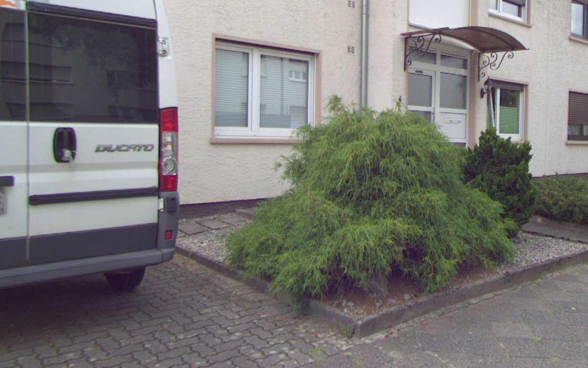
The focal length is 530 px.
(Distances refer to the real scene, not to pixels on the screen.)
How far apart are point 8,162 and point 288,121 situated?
17.5 ft

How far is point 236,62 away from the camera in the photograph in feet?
25.7

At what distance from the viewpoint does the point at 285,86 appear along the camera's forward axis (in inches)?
330

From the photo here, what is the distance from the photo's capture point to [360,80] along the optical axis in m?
9.01

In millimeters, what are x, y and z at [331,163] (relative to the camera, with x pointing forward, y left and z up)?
(4606, -338, 172)

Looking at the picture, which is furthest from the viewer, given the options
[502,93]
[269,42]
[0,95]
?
[502,93]

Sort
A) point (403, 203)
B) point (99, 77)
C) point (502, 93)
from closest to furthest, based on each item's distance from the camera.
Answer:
point (99, 77), point (403, 203), point (502, 93)

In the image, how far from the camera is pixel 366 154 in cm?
440

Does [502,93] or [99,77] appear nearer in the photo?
[99,77]

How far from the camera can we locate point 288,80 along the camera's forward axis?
840 centimetres

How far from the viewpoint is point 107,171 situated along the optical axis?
383 cm

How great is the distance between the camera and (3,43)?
3327 mm

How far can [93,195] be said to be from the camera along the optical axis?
12.3 feet

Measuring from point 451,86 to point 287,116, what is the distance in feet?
13.1

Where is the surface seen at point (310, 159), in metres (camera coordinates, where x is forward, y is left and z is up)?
(5.09, -0.17, 0.23)

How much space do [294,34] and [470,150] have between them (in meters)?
3.34

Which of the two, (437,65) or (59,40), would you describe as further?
(437,65)

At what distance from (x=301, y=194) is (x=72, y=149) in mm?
1918

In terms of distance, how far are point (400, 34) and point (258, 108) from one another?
2675mm

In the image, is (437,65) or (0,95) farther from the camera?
(437,65)

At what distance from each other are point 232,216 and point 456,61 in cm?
568

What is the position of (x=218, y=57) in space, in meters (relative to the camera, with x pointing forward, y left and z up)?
(7.62, 1.06, 1.74)

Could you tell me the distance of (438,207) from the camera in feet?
14.1
